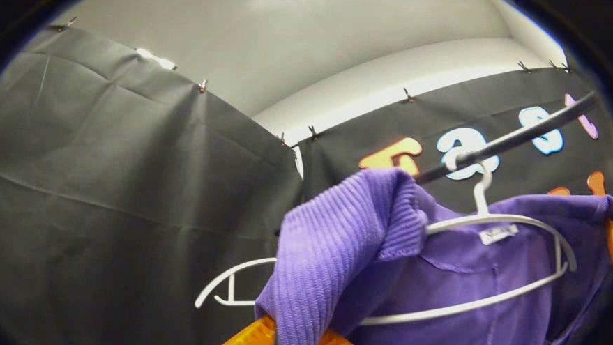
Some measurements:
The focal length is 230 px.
Camera-to-spot at (153,60) range (centimetres)?
Answer: Approximately 59.6 centimeters.
depth of the spot at (151,279)
I need it in centimetres.
Answer: Roughly 33.1 centimeters.
What's the length of the vector from the spot at (341,132) to the spot at (329,272) (centimetres)?
Answer: Close to 103.0 centimeters.
dist the spot at (247,84) to the spot at (243,202) (centimetres)?
Answer: ~172.3 centimeters
What depth does the camera see the spot at (243,202) at (centimetres)?
Answer: The camera is 69.3 centimeters from the spot at (243,202).
is the spot at (341,132) nearer to camera compared to the spot at (329,272)
Answer: No.
